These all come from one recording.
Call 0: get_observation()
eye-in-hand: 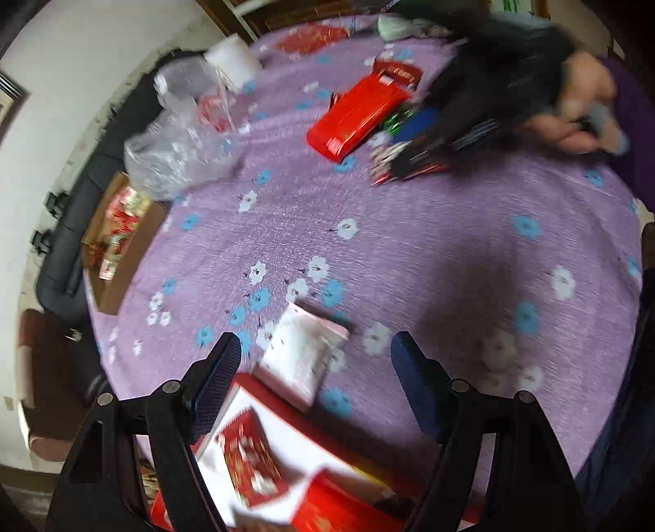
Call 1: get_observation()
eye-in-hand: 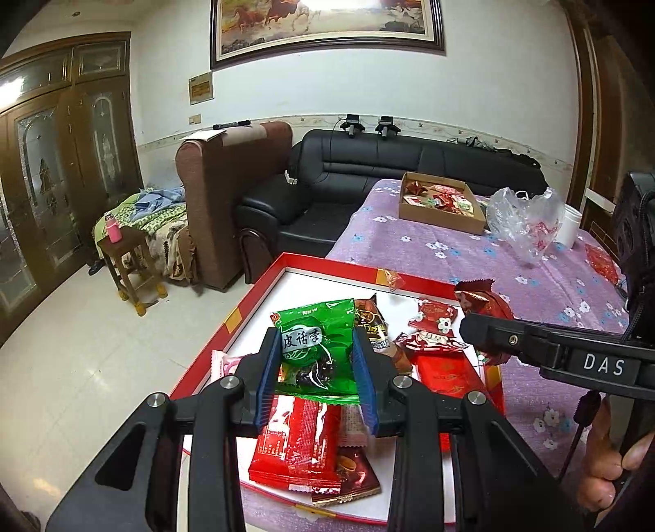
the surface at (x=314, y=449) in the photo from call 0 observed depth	12.8 centimeters
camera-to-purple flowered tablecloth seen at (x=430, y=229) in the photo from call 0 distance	17.2 centimeters
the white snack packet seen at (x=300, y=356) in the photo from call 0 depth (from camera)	16.3 centimeters
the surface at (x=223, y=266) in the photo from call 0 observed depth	23.9 centimeters
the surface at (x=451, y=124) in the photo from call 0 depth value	10.2 centimeters
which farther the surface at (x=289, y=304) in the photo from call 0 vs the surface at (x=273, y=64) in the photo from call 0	The surface at (x=273, y=64) in the photo from call 0
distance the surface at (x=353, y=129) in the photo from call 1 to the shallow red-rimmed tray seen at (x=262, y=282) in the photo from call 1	156.0 centimeters
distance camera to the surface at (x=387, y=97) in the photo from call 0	19.0 centimeters
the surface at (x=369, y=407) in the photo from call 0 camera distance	14.7 centimeters
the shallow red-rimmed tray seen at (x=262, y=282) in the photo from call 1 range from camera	28.4 centimeters
